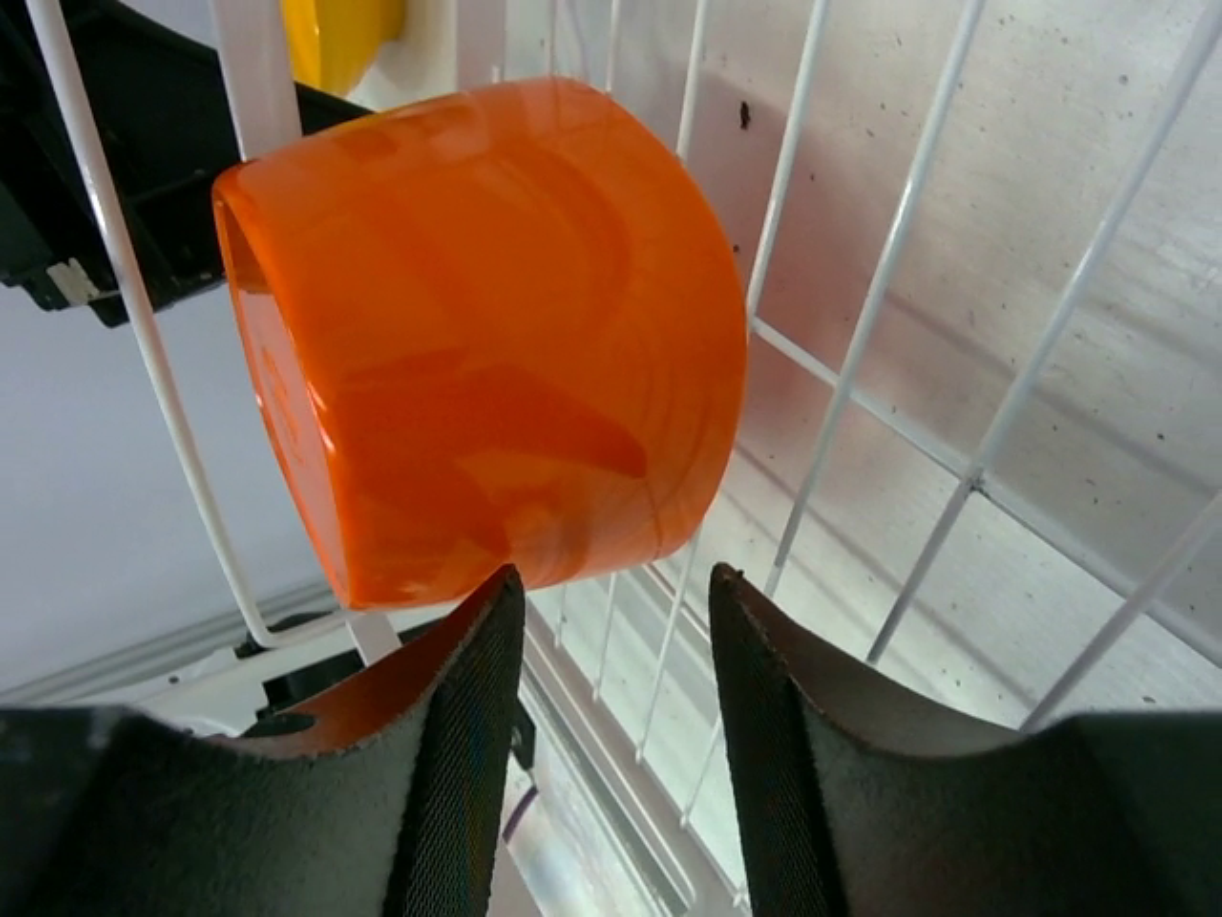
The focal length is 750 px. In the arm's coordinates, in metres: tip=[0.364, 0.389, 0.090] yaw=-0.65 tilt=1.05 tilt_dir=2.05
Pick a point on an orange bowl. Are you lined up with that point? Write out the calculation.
Orange bowl: pixel (485, 291)
Going straight down, the gripper lands at: (880, 463)
Gap right in the picture ≈ -0.013 m
Gap up in the picture ≈ 0.053 m
Picture right, in the arm's axes = (cos(yaw), sin(yaw)) = (cos(-0.65), sin(-0.65)) = (0.796, -0.605)
Picture up, in the arm's axes = (-sin(yaw), cos(yaw)) = (0.605, 0.796)
Move = gap right × picture right + gap up × picture up = -0.013 × (0.796, -0.605) + 0.053 × (0.605, 0.796) = (0.022, 0.050) m
Goal = tip + move = (0.364, 0.389) + (0.022, 0.050) = (0.386, 0.439) m
Length of the move = √(0.022² + 0.050²) = 0.055 m
Lined up (within 0.02 m)? 0.055 ≥ 0.02, so no
